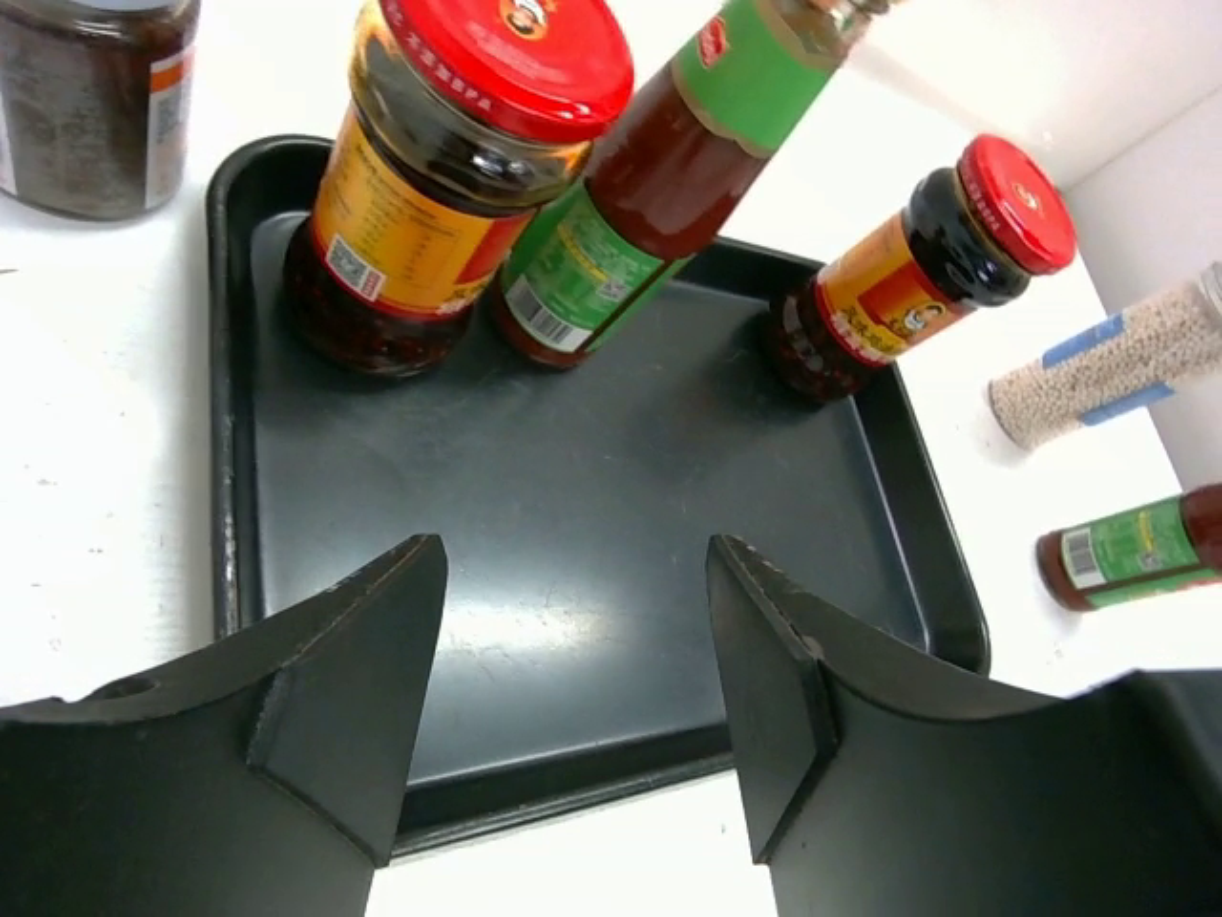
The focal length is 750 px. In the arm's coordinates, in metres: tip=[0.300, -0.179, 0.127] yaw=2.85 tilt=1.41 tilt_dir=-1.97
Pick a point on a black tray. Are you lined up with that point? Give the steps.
Black tray: at (575, 491)
Spot straight below the gripper: (393, 670)
Offset right in the image ≈ 0.063 m
Offset up in the image ≈ 0.077 m
Image right, in the arm's axes = (cos(yaw), sin(yaw)) = (cos(2.85), sin(2.85)) = (-0.958, 0.287)
Image up, in the arm's axes = (-sin(yaw), cos(yaw)) = (-0.287, -0.958)
Move = offset right × image right + offset up × image up = 0.063 × (-0.958, 0.287) + 0.077 × (-0.287, -0.958) = (-0.082, -0.056) m
Goal = tip + move = (0.300, -0.179) + (-0.082, -0.056) = (0.218, -0.235) m
Distance to move = √((-0.082)² + (-0.056)²) = 0.099 m
Lined up (within 0.02 m)? 0.099 ≥ 0.02, so no
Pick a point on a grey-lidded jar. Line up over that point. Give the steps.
Grey-lidded jar: at (96, 71)
Spot straight below the gripper: (393, 670)
Offset right in the image ≈ -0.116 m
Offset up in the image ≈ 0.124 m
Image right, in the arm's axes = (cos(yaw), sin(yaw)) = (cos(2.85), sin(2.85)) = (-0.958, 0.287)
Image up, in the arm's axes = (-sin(yaw), cos(yaw)) = (-0.287, -0.958)
Move = offset right × image right + offset up × image up = -0.116 × (-0.958, 0.287) + 0.124 × (-0.287, -0.958) = (0.076, -0.152) m
Goal = tip + move = (0.300, -0.179) + (0.076, -0.152) = (0.376, -0.331) m
Distance to move = √(0.076² + (-0.152)²) = 0.170 m
Lined up already (within 0.02 m)? 0.170 ≥ 0.02, so no
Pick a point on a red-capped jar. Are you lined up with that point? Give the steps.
Red-capped jar: at (986, 224)
Spot straight below the gripper: (393, 670)
Offset right in the image ≈ 0.172 m
Offset up in the image ≈ 0.167 m
Image right, in the arm's axes = (cos(yaw), sin(yaw)) = (cos(2.85), sin(2.85)) = (-0.958, 0.287)
Image up, in the arm's axes = (-sin(yaw), cos(yaw)) = (-0.287, -0.958)
Move = offset right × image right + offset up × image up = 0.172 × (-0.958, 0.287) + 0.167 × (-0.287, -0.958) = (-0.213, -0.111) m
Goal = tip + move = (0.300, -0.179) + (-0.213, -0.111) = (0.087, -0.290) m
Distance to move = √((-0.213)² + (-0.111)²) = 0.240 m
Lined up (within 0.02 m)? 0.240 ≥ 0.02, so no
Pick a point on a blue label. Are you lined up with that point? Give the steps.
Blue label: at (1110, 329)
Spot straight below the gripper: (393, 670)
Offset right in the image ≈ 0.381 m
Offset up in the image ≈ 0.228 m
Image right, in the arm's axes = (cos(yaw), sin(yaw)) = (cos(2.85), sin(2.85)) = (-0.958, 0.287)
Image up, in the arm's axes = (-sin(yaw), cos(yaw)) = (-0.287, -0.958)
Move = offset right × image right + offset up × image up = 0.381 × (-0.958, 0.287) + 0.228 × (-0.287, -0.958) = (-0.430, -0.109) m
Goal = tip + move = (0.300, -0.179) + (-0.430, -0.109) = (-0.130, -0.288) m
Distance to move = √((-0.430)² + (-0.109)²) = 0.444 m
Lined up (within 0.02 m)? 0.444 ≥ 0.02, so no
